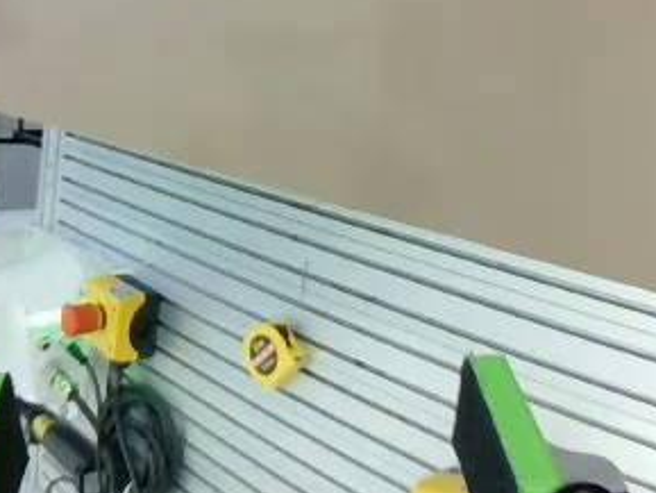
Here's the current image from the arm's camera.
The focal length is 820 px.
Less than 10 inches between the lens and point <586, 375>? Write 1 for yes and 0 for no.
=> 0
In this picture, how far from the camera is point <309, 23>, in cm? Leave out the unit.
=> 54.5
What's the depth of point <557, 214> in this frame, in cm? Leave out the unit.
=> 43.6
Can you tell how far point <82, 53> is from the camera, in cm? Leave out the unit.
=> 74.4
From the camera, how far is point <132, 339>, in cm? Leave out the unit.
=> 90.4
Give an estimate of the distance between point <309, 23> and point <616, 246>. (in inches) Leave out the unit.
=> 10.1
